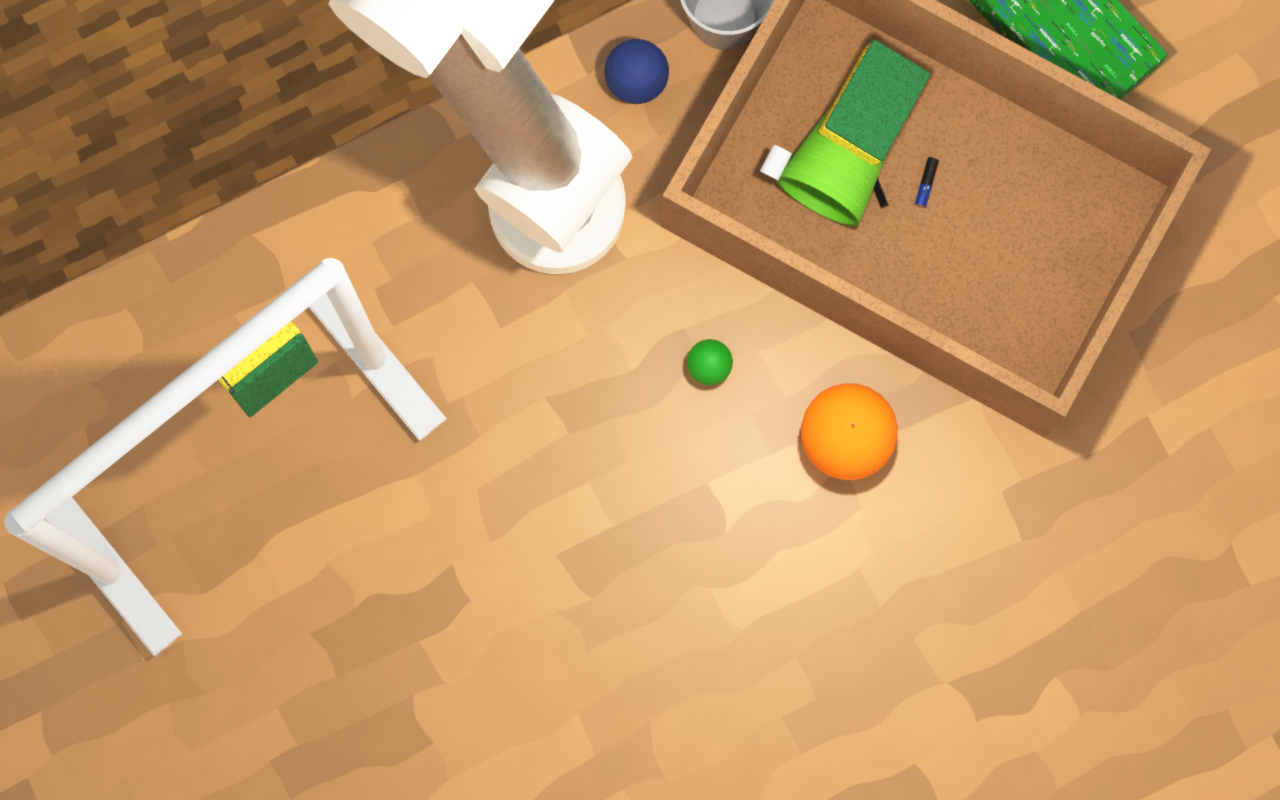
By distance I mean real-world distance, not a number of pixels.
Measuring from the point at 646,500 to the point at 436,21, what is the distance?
1.882 feet

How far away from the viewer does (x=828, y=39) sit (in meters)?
2.554

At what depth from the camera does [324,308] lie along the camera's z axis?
2505mm

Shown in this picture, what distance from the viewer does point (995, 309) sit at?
2.516 m

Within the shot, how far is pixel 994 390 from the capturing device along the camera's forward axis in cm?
243.1

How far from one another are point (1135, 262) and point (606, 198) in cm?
45.4

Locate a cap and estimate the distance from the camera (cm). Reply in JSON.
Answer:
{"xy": [775, 162], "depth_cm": 246.5}

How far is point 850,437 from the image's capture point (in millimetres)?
2425

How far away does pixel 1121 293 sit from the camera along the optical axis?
7.872 feet

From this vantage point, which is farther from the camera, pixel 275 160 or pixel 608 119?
pixel 275 160

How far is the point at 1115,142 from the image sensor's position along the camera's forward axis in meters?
2.498

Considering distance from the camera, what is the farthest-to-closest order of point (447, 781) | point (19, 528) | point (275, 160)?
point (275, 160) > point (447, 781) > point (19, 528)

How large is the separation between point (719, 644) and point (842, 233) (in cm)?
37.4

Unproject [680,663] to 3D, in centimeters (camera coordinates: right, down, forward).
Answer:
(3.5, 22.5, 247.0)

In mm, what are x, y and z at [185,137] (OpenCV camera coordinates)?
(-550, -318, 3505)

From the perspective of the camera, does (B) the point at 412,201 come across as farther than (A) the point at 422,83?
No

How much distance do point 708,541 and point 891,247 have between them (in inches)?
11.94

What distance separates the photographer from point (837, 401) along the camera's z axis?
2.435 metres
